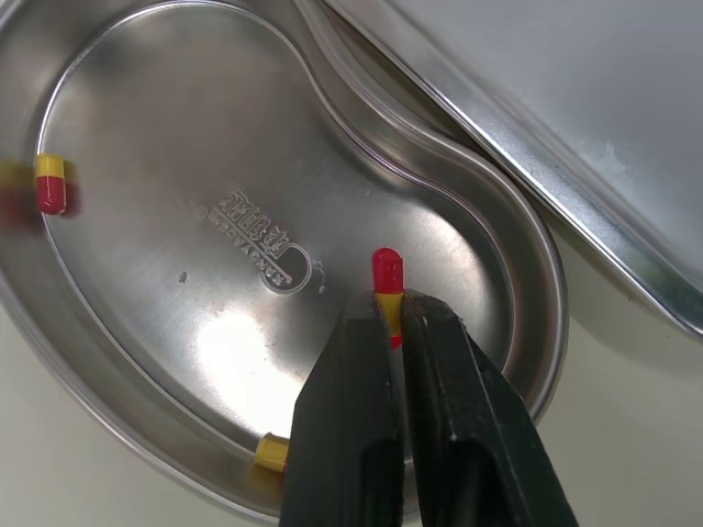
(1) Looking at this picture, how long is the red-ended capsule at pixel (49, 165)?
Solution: 0.7 inches
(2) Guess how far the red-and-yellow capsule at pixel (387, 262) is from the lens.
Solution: 4.4 inches
